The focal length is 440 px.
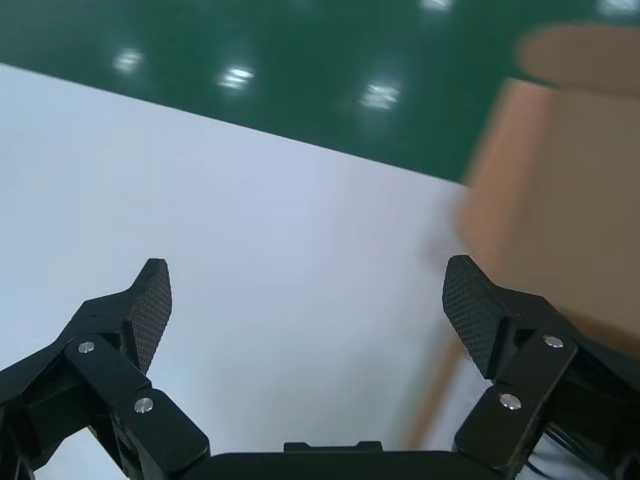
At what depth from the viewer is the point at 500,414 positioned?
0.259 ft

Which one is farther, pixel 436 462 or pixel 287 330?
pixel 287 330

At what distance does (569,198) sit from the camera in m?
0.32

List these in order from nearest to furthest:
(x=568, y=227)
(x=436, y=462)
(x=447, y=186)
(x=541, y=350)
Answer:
(x=436, y=462)
(x=541, y=350)
(x=568, y=227)
(x=447, y=186)

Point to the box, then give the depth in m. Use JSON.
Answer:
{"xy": [596, 199], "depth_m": 0.312}

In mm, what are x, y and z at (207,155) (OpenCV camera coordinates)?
(-133, -100, 507)

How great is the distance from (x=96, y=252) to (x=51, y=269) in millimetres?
57

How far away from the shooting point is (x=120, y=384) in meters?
0.08

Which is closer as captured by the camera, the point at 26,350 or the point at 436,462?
the point at 436,462

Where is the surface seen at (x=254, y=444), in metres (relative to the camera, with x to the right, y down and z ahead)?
(-0.053, 0.166, 0.348)

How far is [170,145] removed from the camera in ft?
1.72

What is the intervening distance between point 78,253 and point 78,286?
0.04 meters

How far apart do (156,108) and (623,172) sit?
51.0 centimetres

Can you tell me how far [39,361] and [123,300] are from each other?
0.088 ft

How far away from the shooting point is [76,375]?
91 mm

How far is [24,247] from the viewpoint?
1.599ft

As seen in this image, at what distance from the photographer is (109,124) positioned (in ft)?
1.85

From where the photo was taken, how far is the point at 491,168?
1.000 ft
